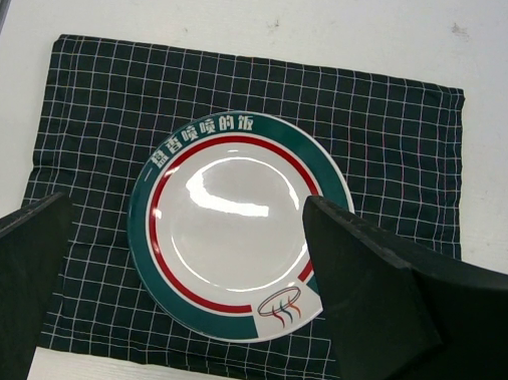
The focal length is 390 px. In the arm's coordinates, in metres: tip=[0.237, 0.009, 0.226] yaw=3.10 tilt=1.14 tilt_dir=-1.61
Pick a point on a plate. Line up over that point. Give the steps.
Plate: at (216, 231)
Where the gripper would land: (194, 236)
Offset right in the picture ~ 0.019 m
Offset up in the picture ~ 0.005 m
Picture right, in the arm's axes = (cos(yaw), sin(yaw)) = (cos(3.10), sin(3.10)) = (-0.999, 0.042)
Picture up, in the arm's axes = (-sin(yaw), cos(yaw)) = (-0.042, -0.999)
Move = offset right * picture right + offset up * picture up = 0.019 * (-0.999, 0.042) + 0.005 * (-0.042, -0.999) = (-0.019, -0.004) m
New position = tip + move = (0.237, 0.009) + (-0.019, -0.004) = (0.218, 0.005) m
Distance to move = sqrt((-0.019)**2 + (-0.004)**2) = 0.019 m
Lined up before the move (within 0.02 m)? 0.019 < 0.02, so yes
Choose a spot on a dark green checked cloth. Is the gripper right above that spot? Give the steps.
Dark green checked cloth: at (117, 95)
Where the gripper would land: (194, 236)
Offset right in the picture ~ -0.076 m
Offset up in the picture ~ 0.133 m
Picture right, in the arm's axes = (cos(yaw), sin(yaw)) = (cos(3.10), sin(3.10)) = (-0.999, 0.042)
Picture up, in the arm's axes = (-sin(yaw), cos(yaw)) = (-0.042, -0.999)
Move = offset right * picture right + offset up * picture up = -0.076 * (-0.999, 0.042) + 0.133 * (-0.042, -0.999) = (0.070, -0.136) m
New position = tip + move = (0.237, 0.009) + (0.070, -0.136) = (0.307, -0.127) m
Distance to move = sqrt(0.070**2 + (-0.136)**2) = 0.153 m
Lined up (within 0.02 m)? 0.153 >= 0.02, so no
